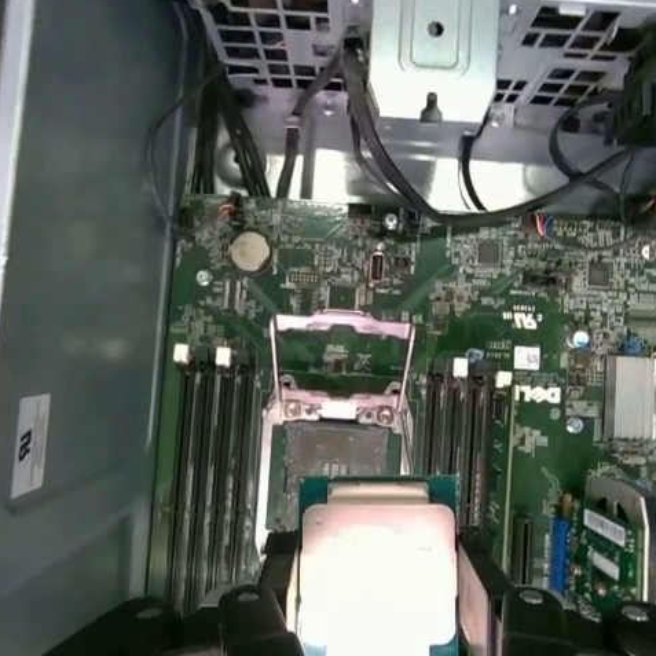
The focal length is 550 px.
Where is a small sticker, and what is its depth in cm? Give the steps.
Location: (29, 453)
Edge pixels: (25, 494), (34, 396)
Apparent span = √((34 - 25)² + (494 - 396)²) = 98 px
True span ≈ 3.0 cm
Depth = focal length × true span / apparent span = 550 × 3.0 / 98 = 16.8 cm
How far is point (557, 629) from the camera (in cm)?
9.5
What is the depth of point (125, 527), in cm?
25.3
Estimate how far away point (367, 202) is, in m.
0.30
